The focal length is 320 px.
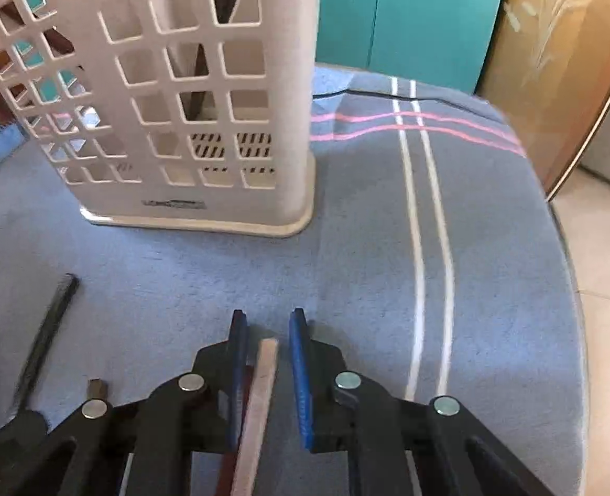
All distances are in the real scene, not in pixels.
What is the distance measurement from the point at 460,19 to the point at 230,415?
1230mm

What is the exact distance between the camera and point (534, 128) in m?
0.660

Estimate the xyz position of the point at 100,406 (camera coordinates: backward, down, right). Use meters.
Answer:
(-0.062, 0.041, -0.050)

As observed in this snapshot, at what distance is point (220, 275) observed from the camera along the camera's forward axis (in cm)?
14.1

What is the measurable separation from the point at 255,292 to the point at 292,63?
0.093 m

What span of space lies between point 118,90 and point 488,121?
22.6 centimetres

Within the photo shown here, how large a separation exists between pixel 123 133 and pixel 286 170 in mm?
66

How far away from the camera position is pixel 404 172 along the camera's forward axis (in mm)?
164

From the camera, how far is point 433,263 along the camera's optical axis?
0.454ft

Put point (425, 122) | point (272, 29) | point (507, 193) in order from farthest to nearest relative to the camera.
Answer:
point (425, 122), point (507, 193), point (272, 29)

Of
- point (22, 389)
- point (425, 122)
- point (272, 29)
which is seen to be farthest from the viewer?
point (425, 122)

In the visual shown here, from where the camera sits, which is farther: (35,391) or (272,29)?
(35,391)

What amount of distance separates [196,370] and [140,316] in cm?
6.0

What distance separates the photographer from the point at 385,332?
0.415 ft

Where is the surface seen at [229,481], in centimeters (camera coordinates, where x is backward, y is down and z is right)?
(-9.3, 8.6, -2.5)

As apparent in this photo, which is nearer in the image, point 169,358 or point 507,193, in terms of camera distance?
point 169,358

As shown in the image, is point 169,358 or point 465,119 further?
point 465,119

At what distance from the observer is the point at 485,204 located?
0.500 feet

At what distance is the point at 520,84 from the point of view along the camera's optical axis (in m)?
0.710

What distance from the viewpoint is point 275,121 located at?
0.332 ft

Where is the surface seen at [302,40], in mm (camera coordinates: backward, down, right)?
(-78, -59, 1)

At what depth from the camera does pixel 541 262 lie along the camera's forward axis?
0.134m

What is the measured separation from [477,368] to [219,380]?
0.335 ft
